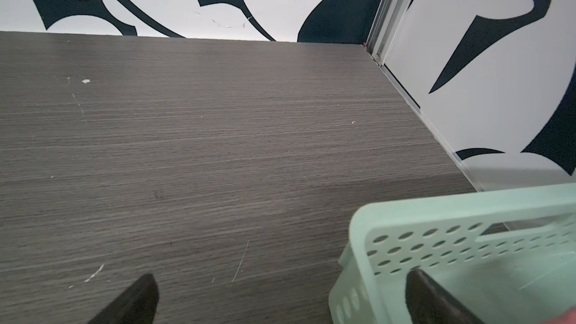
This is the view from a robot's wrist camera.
### In which lateral direction, left or right, does the pale green perforated basket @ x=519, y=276 sit relative to the gripper?
Right

### So how far away from us is the pale green perforated basket in this picture?
0.191 m

